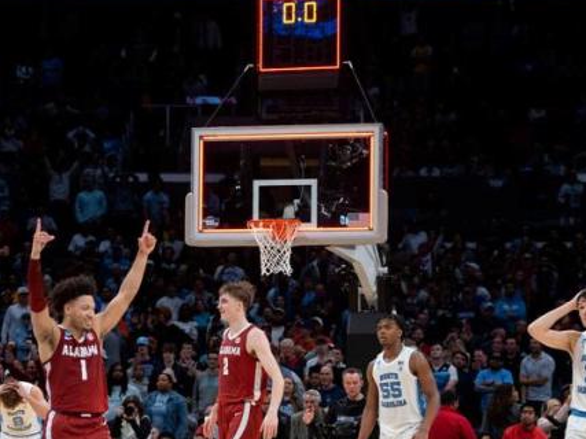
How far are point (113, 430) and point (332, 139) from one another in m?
4.44

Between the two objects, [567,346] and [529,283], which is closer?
[567,346]

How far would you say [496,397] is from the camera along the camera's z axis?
2114cm

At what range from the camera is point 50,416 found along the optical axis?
1229 centimetres

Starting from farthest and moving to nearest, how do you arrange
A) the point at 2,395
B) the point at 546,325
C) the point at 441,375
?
1. the point at 441,375
2. the point at 2,395
3. the point at 546,325

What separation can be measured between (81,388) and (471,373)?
39.2 feet

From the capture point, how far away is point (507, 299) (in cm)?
2796

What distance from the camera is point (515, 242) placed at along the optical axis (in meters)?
32.1

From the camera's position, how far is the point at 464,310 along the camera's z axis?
2822 cm

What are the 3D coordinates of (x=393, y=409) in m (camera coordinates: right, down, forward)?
(0.89, 1.70, 16.26)

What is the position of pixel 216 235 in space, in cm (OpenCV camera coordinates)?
(-87, 18, 2049)

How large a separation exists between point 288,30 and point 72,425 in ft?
31.3

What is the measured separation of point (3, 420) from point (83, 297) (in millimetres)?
6755

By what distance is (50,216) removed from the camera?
107ft

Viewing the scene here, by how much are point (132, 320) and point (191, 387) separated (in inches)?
168

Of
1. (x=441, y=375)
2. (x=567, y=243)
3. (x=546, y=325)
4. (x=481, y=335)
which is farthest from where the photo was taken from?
(x=567, y=243)

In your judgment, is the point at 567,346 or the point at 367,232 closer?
the point at 567,346

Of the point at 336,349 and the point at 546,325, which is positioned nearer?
the point at 546,325

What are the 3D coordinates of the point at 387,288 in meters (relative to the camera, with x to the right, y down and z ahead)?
(1.12, 0.82, 21.63)

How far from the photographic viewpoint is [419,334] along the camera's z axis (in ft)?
81.1

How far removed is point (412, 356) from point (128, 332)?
10.9 metres

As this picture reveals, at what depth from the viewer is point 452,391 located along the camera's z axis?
2058cm

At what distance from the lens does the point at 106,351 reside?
991 inches
